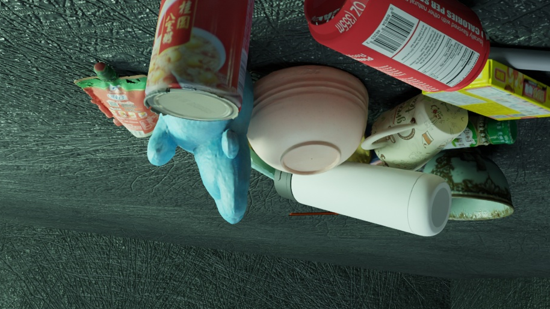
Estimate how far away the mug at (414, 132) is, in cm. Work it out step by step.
Opposite edges: (380, 163), (447, 103)
Physical size across the view ≈ 10.3 cm
Size in pixels = √((447 − 380)² + (163 − 103)²) = 90 px
Focal length ≈ 550 px
Depth = focal length × physical size / size in pixels = 550 × 10.3 / 90 = 62.9 cm
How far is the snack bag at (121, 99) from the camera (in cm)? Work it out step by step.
Opposite edges: (94, 65), (155, 124)
Physical size across the view ≈ 10.6 cm
Size in pixels = √((155 − 94)² + (124 − 65)²) = 85 px
Depth = focal length × physical size / size in pixels = 550 × 10.6 / 85 = 68.6 cm
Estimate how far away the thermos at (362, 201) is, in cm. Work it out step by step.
Opposite edges: (275, 173), (448, 216)
Physical size across the view ≈ 22.0 cm
Size in pixels = √((448 − 275)² + (216 − 173)²) = 178 px
Depth = focal length × physical size / size in pixels = 550 × 22.0 / 178 = 68.0 cm
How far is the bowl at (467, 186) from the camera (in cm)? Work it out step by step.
Opposite edges: (419, 170), (501, 171)
Physical size across the view ≈ 12.1 cm
Size in pixels = √((501 − 419)² + (171 − 170)²) = 82 px
Depth = focal length × physical size / size in pixels = 550 × 12.1 / 82 = 81.2 cm
